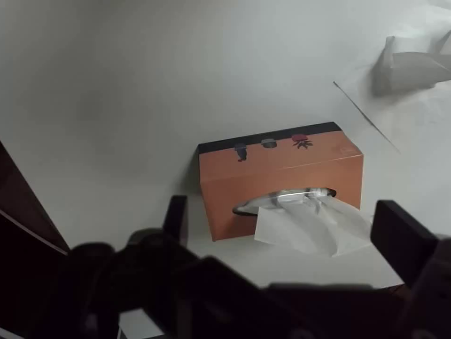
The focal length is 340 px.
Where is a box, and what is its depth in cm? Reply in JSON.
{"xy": [300, 158], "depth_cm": 49.9}
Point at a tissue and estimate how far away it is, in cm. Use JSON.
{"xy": [316, 225], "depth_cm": 44.9}
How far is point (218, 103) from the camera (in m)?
0.56
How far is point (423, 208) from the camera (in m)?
0.70
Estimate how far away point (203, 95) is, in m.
0.55
